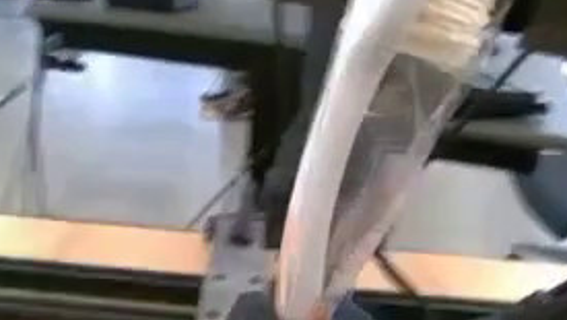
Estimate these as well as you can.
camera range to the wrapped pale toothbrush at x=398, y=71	0.092 metres
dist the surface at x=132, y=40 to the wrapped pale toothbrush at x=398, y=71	0.864 metres
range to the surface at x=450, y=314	0.519 metres
